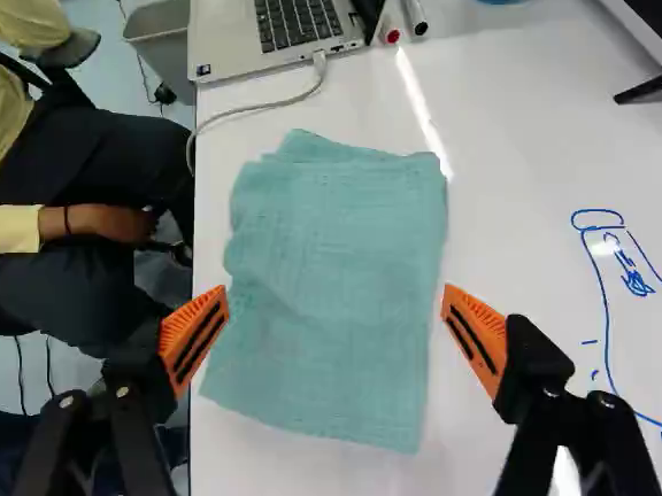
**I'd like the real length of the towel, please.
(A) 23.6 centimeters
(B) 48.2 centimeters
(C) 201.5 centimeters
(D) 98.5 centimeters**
(A) 23.6 centimeters

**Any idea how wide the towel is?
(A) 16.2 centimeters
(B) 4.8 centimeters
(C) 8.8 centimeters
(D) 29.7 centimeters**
(A) 16.2 centimeters

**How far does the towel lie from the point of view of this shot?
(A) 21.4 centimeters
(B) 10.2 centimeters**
(A) 21.4 centimeters

